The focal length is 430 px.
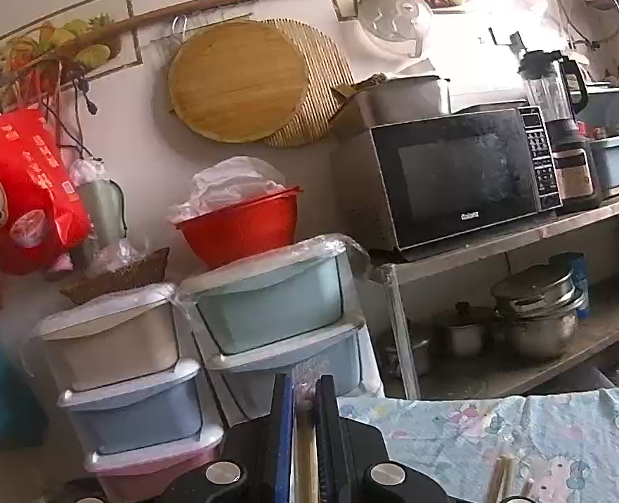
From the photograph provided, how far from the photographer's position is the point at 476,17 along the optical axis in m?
1.266

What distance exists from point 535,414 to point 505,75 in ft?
3.848

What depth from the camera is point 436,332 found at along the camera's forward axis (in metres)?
1.156

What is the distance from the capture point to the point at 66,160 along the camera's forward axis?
103.4 centimetres

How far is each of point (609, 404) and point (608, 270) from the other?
3.841 feet

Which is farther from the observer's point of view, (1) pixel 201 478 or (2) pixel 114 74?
(2) pixel 114 74

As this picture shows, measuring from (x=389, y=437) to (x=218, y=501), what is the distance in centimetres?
62.1

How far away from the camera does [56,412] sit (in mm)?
1044

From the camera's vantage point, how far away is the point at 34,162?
863 mm

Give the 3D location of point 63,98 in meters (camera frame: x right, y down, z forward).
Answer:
(-0.700, -0.453, 1.043)

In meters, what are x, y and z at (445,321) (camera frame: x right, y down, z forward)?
(0.385, 0.193, 1.165)

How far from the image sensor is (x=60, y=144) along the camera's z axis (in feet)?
3.431

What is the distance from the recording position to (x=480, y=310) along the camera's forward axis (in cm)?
115.9

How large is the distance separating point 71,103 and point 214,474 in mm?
1268

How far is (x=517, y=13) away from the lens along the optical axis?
4.252ft

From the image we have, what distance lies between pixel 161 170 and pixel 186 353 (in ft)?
1.673

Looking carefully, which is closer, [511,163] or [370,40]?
[511,163]

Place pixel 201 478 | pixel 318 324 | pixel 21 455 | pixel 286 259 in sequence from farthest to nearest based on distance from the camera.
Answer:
pixel 21 455, pixel 318 324, pixel 286 259, pixel 201 478

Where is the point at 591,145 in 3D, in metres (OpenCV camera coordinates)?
(0.782, -0.307, 0.989)

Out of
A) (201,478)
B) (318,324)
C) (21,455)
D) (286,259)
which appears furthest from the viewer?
(21,455)

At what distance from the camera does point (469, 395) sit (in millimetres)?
927

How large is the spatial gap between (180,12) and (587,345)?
1459 millimetres

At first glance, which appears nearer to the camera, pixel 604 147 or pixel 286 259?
pixel 286 259
